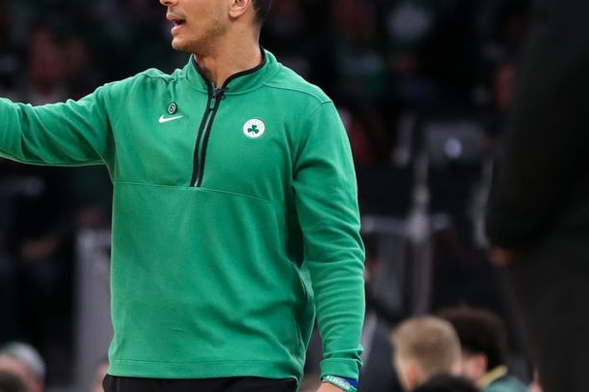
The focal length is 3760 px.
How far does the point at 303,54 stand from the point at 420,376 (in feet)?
39.8

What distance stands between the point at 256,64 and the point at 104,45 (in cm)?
1828

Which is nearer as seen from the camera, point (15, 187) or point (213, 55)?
point (213, 55)

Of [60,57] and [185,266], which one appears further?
[60,57]

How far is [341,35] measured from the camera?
27.3 meters

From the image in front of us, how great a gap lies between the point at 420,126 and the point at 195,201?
14.6m

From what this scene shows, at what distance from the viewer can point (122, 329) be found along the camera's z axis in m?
9.06

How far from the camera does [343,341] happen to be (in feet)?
29.1

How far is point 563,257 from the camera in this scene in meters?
5.98

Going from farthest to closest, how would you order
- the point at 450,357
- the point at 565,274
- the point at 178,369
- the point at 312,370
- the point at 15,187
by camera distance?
the point at 15,187 > the point at 312,370 > the point at 450,357 > the point at 178,369 > the point at 565,274

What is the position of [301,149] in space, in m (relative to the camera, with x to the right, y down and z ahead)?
(0.02, -0.11, 9.13)

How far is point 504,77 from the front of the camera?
24642 millimetres

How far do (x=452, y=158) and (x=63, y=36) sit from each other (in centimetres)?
551

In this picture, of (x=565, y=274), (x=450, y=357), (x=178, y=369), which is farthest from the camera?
(x=450, y=357)

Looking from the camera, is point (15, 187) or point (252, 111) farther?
point (15, 187)

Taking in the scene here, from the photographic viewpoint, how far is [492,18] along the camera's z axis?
27547mm

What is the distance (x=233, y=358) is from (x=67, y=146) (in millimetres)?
878

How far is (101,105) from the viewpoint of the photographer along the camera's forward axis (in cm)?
943

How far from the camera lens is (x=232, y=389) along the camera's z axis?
881 cm

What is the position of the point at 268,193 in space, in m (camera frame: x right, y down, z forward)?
(-0.06, -0.01, 9.02)

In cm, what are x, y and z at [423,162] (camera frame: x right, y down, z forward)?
(77, -20, 2239)

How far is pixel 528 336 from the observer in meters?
6.34

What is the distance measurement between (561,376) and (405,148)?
17.6m
